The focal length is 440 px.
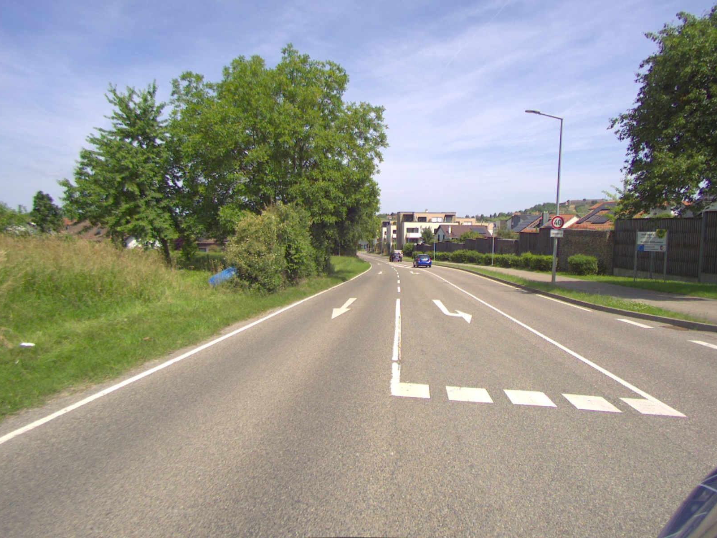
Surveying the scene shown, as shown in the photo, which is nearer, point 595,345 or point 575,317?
point 595,345

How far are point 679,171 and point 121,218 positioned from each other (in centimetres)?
2214

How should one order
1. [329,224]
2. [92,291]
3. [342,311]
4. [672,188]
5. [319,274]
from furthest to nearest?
[329,224]
[319,274]
[672,188]
[342,311]
[92,291]

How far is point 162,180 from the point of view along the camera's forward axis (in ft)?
81.1

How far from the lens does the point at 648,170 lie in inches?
637

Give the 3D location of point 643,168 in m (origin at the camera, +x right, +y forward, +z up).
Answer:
(10.46, 16.36, 3.55)

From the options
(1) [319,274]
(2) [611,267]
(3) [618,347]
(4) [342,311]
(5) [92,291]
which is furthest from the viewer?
(2) [611,267]

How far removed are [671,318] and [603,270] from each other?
2028cm

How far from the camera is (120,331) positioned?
711 centimetres

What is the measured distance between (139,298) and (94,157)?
58.3ft

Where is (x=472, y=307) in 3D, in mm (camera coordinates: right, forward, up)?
(3183, 12544, -1051)

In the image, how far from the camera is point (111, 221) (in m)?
20.1

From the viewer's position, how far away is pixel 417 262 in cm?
5069

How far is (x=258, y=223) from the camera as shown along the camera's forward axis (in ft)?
47.8

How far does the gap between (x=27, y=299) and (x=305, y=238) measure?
45.3 ft

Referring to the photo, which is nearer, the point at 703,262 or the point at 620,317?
the point at 620,317

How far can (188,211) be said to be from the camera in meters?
23.0

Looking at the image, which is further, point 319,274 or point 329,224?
point 329,224

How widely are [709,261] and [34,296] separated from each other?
90.8ft

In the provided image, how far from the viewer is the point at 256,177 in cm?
2132

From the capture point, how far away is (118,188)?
67.8 ft

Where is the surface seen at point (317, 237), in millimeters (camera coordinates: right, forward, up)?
(-1999, 21724, 1477)

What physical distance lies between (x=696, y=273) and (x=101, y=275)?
26934 mm
